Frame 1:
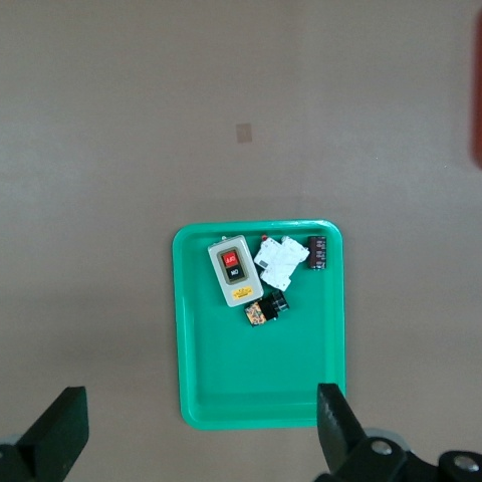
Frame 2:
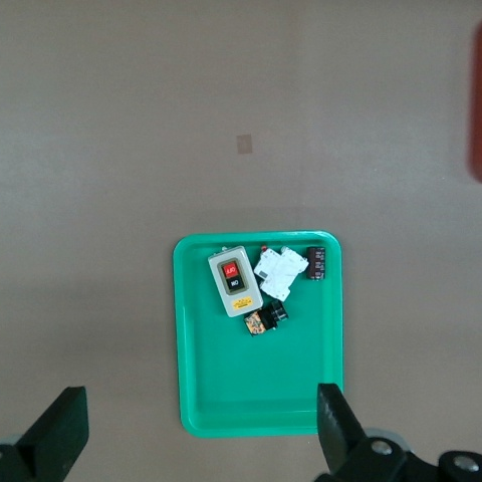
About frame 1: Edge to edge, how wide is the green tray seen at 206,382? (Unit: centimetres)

26.8 centimeters

